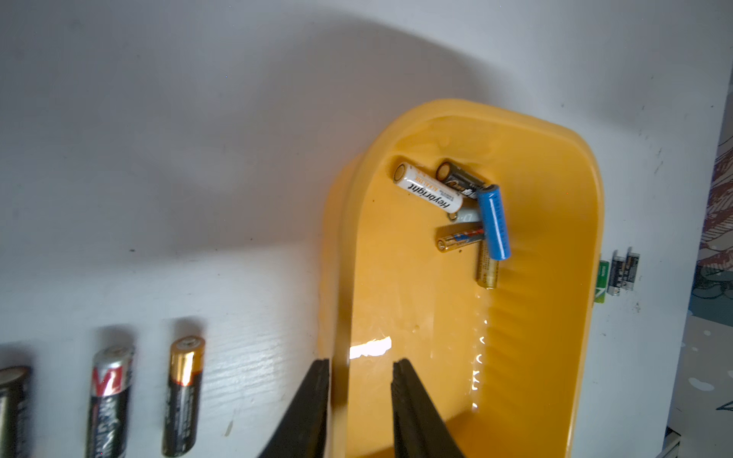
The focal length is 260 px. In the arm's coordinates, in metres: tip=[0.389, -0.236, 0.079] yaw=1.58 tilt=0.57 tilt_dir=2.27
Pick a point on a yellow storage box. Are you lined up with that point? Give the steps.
Yellow storage box: at (556, 357)
Where the gripper would land: (315, 305)
Error right in the image ≈ 0.145 m
Error up in the image ≈ -0.041 m
Image right, in the arm's axes = (cos(yaw), sin(yaw)) = (cos(1.58), sin(1.58)) = (-0.009, 1.000)
Image up, in the arm's axes = (-sin(yaw), cos(yaw)) = (-1.000, -0.009)
Move = error right × image right + error up × image up = 0.145 × (-0.009, 1.000) + (-0.041) × (-1.000, -0.009) = (0.040, 0.145) m
Goal = tip + move = (0.389, -0.236) + (0.040, 0.145) = (0.429, -0.091) m
Distance to move = √(0.040² + 0.145²) = 0.150 m
Lined up (within 0.02 m)? 0.150 ≥ 0.02, so no
